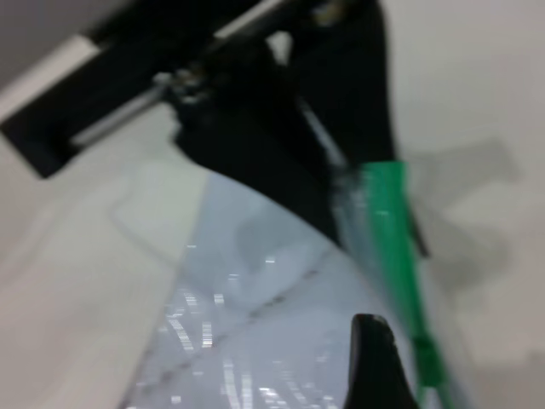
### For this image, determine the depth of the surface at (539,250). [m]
0.262 m

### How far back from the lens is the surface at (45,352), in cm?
33.4 cm

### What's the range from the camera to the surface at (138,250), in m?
0.334 m

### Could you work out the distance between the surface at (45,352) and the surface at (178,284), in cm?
9.9 cm

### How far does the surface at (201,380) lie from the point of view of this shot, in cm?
29.5 cm

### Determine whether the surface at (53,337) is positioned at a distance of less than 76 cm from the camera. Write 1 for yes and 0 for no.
1

